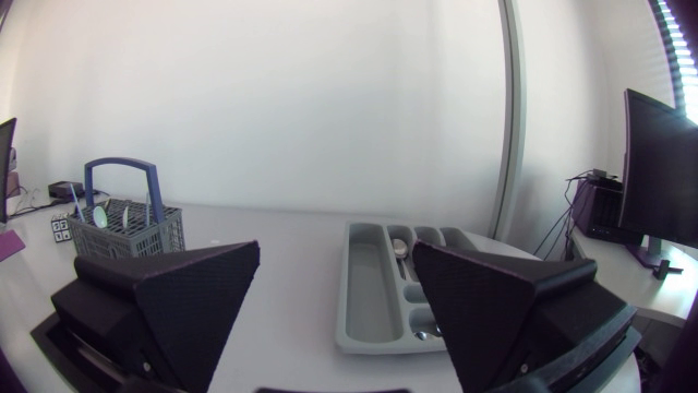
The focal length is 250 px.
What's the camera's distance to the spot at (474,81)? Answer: 769 millimetres.
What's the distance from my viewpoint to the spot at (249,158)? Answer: 774 millimetres.
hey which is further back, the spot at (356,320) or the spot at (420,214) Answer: The spot at (420,214).
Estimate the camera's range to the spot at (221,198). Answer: 791 millimetres.
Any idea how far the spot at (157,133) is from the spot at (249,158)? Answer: 394 millimetres.
